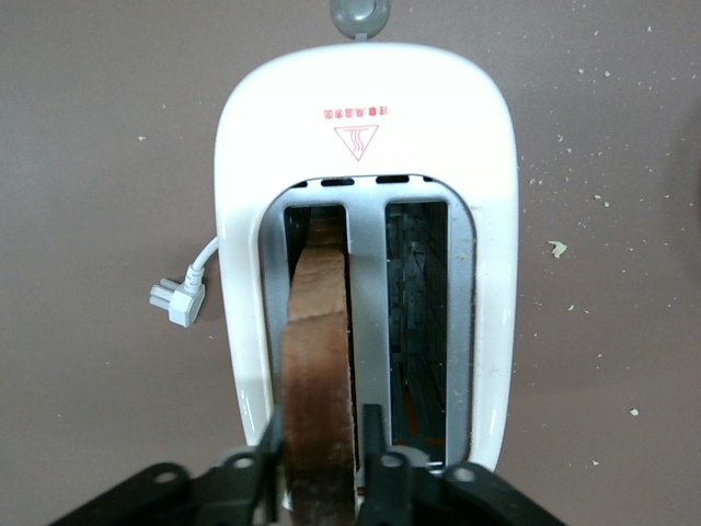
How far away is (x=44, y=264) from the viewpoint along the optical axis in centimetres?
34.4

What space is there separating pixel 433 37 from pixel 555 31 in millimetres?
86

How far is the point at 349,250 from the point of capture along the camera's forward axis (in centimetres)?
17.9

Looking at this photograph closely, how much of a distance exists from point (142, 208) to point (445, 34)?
0.261 meters

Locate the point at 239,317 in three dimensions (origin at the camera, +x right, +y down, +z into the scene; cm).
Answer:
(-4.9, 2.1, 18.3)

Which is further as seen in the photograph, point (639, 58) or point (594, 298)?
point (594, 298)

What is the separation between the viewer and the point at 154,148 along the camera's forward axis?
320mm

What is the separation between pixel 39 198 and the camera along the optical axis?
331 mm

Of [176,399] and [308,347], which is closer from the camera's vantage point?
[308,347]

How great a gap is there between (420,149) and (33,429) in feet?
1.413

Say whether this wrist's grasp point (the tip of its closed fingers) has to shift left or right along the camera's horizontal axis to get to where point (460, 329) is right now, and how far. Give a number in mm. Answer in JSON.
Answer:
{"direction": "right", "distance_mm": 56}

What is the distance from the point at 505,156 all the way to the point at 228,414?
0.320 meters

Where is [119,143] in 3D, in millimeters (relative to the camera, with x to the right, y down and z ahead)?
(-178, -94, 320)

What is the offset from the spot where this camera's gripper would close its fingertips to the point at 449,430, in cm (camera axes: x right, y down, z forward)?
(5.5, 1.4, 3.3)

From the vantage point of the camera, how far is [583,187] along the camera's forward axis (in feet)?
1.057

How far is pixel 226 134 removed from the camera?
0.165m

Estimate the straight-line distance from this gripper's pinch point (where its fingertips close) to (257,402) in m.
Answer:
0.043

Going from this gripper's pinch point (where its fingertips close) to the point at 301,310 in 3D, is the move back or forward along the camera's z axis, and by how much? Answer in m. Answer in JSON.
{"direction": "back", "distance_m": 0.028}

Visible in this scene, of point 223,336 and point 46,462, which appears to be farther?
point 46,462

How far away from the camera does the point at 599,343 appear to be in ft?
1.160

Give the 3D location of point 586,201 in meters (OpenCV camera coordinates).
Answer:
(0.179, -0.051, 0.325)

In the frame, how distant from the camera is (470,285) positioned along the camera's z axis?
0.578 ft

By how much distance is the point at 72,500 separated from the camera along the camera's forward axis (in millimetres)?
402

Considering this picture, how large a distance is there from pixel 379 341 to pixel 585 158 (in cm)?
23.6

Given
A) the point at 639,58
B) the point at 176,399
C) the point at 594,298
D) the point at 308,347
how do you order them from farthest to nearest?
the point at 176,399 > the point at 594,298 > the point at 639,58 > the point at 308,347

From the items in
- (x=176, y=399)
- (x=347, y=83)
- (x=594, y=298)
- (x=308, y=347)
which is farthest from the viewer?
(x=176, y=399)

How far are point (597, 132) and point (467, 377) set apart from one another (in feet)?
0.766
